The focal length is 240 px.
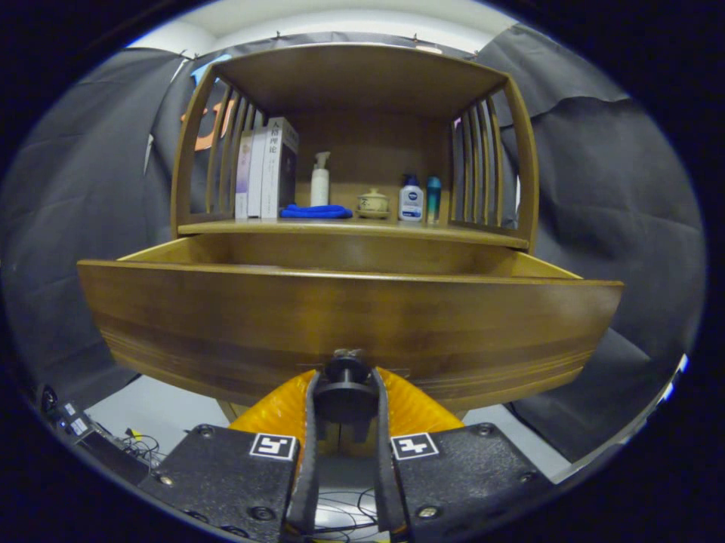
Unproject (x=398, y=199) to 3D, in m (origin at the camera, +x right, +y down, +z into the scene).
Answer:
(0.099, -0.224, 0.630)

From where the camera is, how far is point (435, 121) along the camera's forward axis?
21.55 inches

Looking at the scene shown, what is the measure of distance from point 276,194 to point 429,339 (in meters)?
0.467

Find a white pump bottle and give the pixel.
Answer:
(320, 181)

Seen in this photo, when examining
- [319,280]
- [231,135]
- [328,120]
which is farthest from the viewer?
[328,120]

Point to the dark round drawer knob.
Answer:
[345,375]

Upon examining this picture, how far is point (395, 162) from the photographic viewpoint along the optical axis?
1.980 ft

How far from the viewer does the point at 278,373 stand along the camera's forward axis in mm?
153

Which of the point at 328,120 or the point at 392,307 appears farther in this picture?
the point at 328,120

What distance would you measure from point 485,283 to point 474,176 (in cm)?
47.9

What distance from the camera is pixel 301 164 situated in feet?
1.926

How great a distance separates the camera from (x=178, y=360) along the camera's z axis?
0.150m

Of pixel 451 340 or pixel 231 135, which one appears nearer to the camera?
pixel 451 340

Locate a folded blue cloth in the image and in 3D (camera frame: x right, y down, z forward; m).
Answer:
(316, 213), at (-0.097, -0.142, 0.493)

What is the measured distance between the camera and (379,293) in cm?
13.8

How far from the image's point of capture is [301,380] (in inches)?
5.01

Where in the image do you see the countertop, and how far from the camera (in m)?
(351, 226), 0.300 m

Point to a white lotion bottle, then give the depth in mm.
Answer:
(410, 200), 588 mm

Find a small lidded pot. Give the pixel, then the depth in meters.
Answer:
(373, 204), 0.560 meters

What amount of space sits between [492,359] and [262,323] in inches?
6.74

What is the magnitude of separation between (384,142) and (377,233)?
0.458m

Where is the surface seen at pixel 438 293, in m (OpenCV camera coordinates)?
(0.045, 0.015, 0.140)

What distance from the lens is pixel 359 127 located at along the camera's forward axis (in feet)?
1.851
